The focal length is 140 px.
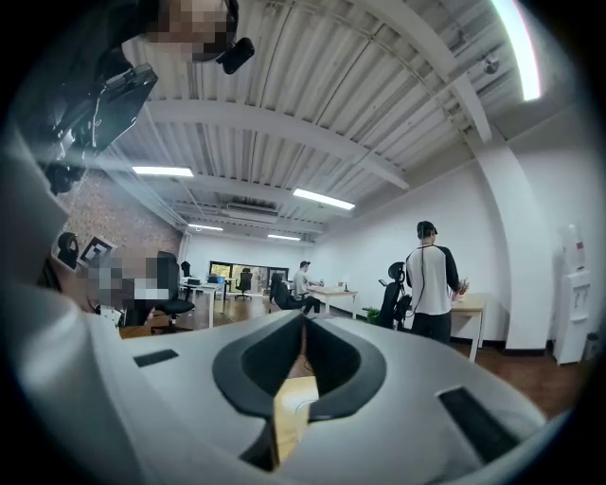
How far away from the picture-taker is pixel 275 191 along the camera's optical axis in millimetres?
3239

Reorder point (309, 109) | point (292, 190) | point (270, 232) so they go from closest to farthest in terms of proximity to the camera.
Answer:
point (309, 109)
point (292, 190)
point (270, 232)

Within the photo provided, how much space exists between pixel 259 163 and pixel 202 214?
10.284 feet

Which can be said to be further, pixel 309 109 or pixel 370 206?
pixel 370 206

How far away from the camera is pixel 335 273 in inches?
184.67

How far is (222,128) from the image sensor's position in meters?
1.628

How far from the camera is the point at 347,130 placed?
1.726 meters

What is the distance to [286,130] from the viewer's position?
1511 millimetres

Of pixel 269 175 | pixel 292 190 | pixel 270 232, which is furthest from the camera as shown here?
pixel 270 232

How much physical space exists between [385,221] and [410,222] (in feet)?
2.093

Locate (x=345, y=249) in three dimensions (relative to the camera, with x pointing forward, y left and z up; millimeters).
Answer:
(4394, -1363, -290)

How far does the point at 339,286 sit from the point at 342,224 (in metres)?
2.088

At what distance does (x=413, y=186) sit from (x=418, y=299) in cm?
231.2

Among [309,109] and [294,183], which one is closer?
[309,109]

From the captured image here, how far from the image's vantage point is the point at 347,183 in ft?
10.037

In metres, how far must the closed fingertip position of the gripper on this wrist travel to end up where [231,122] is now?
2.051

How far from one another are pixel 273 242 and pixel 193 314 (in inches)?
152.07

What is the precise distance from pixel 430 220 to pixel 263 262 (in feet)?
17.598

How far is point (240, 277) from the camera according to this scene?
17.599ft

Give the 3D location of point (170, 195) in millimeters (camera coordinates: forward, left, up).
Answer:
(3363, 3970, 1361)

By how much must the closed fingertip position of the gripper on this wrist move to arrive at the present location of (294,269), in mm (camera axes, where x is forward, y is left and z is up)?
(6023, 326, -1209)

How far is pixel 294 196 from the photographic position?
340.7 cm

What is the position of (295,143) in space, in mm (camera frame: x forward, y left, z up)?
(2026, 92, 1537)

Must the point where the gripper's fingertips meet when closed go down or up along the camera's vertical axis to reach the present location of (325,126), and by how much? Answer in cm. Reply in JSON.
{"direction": "up", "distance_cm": 167.0}

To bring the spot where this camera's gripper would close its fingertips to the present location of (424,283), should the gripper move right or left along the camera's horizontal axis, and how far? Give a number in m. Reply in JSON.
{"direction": "right", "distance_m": 1.098}

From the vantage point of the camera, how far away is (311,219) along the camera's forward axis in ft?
17.614

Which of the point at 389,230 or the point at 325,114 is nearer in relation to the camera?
the point at 325,114
